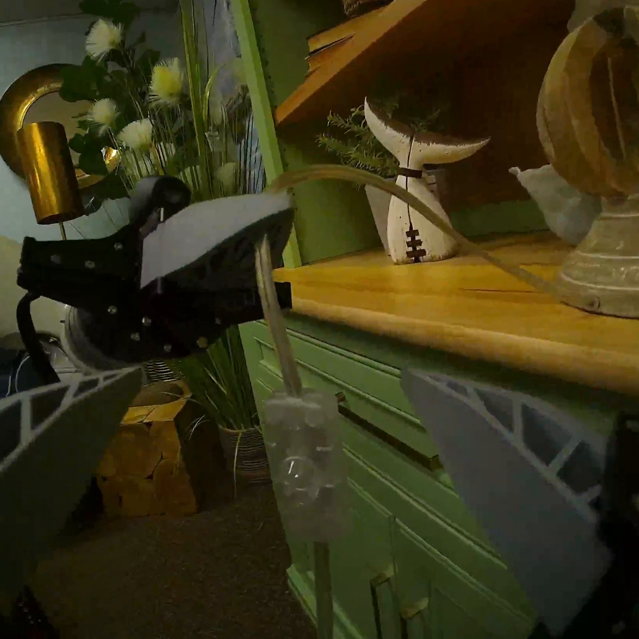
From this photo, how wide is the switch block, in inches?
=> About 1.0 inches across.
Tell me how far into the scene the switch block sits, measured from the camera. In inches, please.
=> The camera is 4.9 inches from the switch block.
